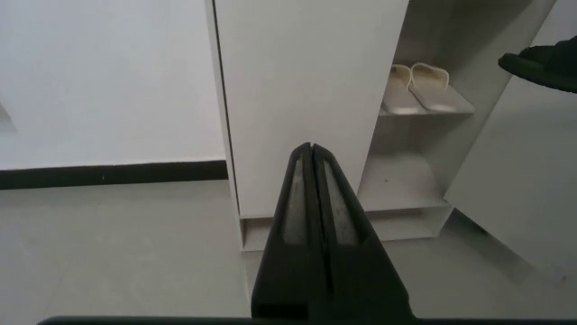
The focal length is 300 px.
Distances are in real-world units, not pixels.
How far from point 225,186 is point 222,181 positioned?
1.27 inches

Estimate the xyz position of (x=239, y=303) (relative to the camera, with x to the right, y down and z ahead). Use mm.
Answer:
(-111, 323, 685)

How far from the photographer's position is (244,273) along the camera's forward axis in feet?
2.410

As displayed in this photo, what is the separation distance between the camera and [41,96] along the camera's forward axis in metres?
0.725

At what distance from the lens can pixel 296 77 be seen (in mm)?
440

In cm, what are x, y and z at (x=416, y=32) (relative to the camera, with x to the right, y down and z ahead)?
(32.2, -33.0, 73.0)

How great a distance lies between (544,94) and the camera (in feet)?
1.609

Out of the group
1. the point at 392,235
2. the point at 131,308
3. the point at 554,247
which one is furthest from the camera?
the point at 392,235

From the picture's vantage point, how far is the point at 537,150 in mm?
522

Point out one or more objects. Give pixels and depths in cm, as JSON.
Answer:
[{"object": "bottom shelf", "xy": [396, 181], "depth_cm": 77.7}]

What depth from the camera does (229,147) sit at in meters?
0.502

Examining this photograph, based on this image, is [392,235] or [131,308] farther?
[392,235]

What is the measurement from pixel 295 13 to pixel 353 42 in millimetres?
94

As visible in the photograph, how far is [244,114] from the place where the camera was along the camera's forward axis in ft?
1.539

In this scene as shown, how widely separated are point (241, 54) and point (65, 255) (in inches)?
28.58

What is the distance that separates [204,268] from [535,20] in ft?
2.757

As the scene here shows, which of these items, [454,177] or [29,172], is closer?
[454,177]

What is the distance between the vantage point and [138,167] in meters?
0.889
